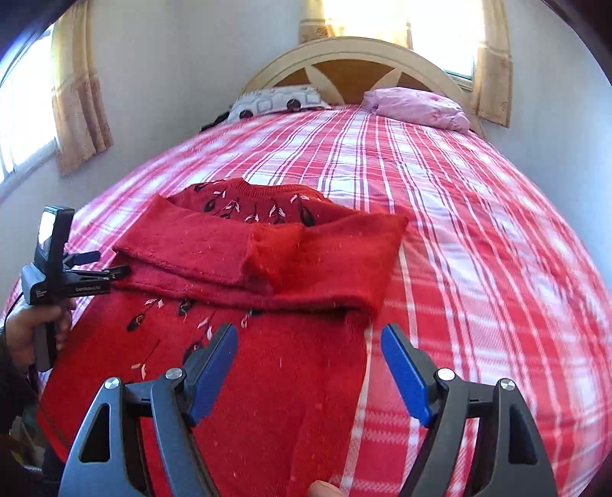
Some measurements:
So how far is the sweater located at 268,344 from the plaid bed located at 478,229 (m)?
Straight line: 0.354 m.
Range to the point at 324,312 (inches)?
Approximately 7.9 in.
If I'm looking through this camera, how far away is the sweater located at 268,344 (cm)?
Estimated at 18.3 cm.
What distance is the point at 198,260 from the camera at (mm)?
Approximately 255 mm.
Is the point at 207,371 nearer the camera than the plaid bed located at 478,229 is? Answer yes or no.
yes
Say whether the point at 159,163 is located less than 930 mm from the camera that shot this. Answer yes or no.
yes
